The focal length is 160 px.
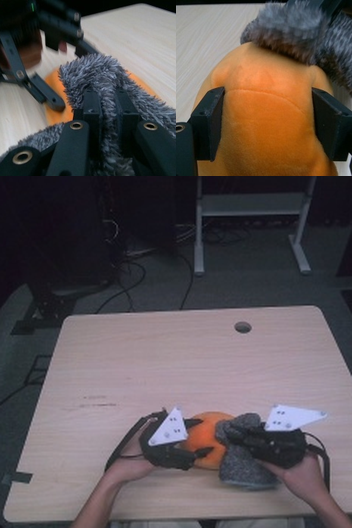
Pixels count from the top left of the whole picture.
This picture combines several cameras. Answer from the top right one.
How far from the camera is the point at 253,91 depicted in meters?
0.084

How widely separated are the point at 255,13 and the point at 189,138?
407 mm

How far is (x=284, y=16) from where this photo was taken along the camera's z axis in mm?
97

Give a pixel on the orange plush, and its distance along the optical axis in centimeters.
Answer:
(265, 110), 8.2 centimeters

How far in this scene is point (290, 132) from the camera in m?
0.081

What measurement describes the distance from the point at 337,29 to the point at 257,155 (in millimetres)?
94

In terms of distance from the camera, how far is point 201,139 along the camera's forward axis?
6.8cm

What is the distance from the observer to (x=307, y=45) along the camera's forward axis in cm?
10.2

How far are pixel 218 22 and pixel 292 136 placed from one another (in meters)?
0.389

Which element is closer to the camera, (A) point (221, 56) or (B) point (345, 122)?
(B) point (345, 122)

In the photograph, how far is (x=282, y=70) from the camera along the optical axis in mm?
106

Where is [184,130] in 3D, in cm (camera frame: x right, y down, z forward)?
(-3.2, 1.7, 6.2)

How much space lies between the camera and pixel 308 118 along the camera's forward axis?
87mm

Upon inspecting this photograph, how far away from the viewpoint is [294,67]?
0.362ft

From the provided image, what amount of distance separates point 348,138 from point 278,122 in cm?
3.1

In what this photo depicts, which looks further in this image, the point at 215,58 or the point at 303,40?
the point at 215,58

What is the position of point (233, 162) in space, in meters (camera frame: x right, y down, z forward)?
(-0.016, 0.038, 0.081)

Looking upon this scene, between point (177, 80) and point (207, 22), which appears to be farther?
point (207, 22)
